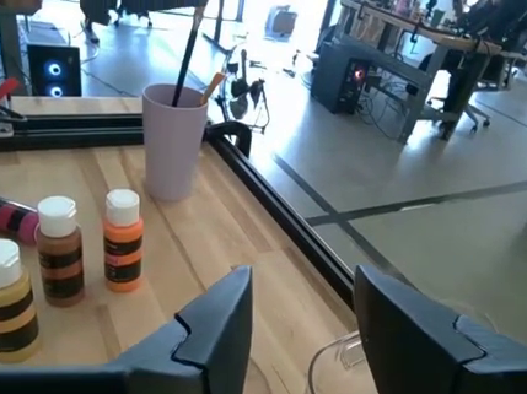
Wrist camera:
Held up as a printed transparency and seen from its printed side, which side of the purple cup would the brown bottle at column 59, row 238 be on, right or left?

left

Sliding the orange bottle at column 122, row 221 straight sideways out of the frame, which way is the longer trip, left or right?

right

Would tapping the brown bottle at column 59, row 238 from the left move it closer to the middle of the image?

yes

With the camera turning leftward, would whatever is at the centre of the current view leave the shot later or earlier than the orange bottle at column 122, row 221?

earlier

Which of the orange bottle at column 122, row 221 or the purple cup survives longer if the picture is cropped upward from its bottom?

the purple cup

